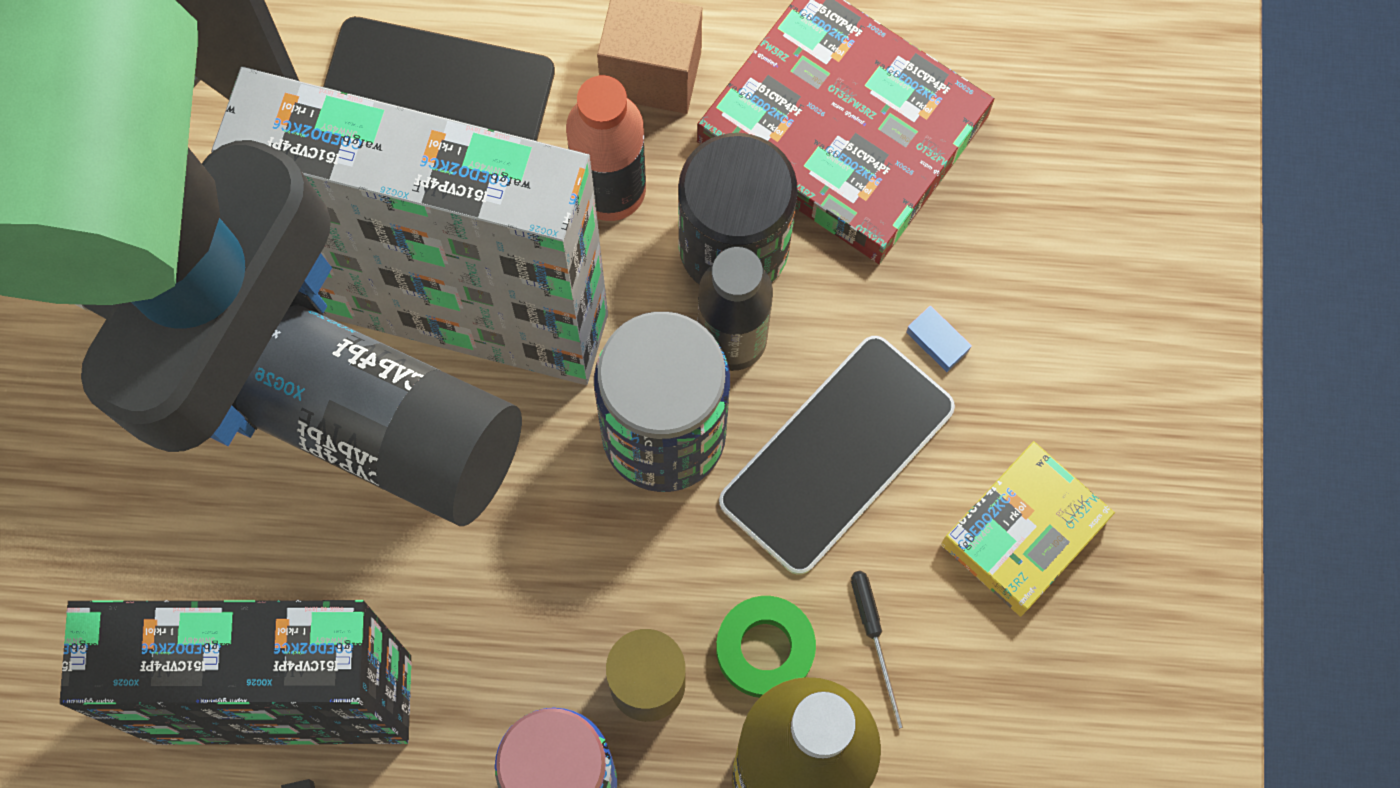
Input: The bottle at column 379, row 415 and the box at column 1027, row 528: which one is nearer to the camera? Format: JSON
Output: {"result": "bottle"}
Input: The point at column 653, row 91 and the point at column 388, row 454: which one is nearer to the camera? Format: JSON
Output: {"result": "point at column 388, row 454"}
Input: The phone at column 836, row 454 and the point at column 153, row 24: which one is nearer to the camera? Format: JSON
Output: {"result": "point at column 153, row 24"}
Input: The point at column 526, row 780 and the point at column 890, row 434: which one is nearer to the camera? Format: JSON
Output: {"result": "point at column 526, row 780"}
